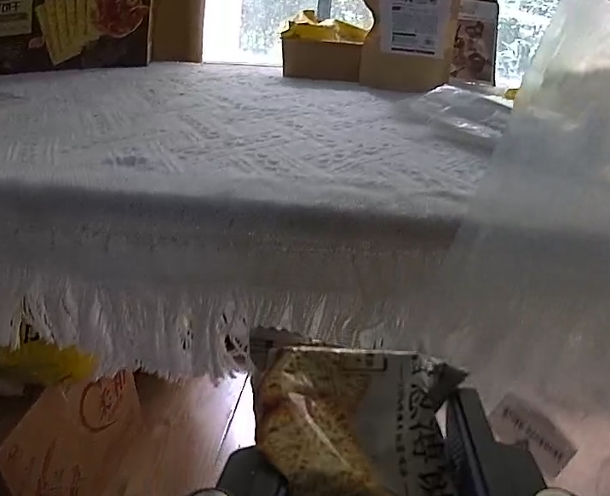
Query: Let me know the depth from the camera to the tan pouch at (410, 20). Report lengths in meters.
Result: 0.625
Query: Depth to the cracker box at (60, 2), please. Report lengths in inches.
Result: 27.1
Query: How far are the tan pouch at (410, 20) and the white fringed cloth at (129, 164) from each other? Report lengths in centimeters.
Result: 45.9
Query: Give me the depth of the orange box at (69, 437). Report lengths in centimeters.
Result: 77.1
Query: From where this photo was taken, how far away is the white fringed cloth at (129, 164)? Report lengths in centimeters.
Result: 32.2
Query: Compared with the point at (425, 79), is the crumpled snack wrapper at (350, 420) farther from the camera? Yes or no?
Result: no
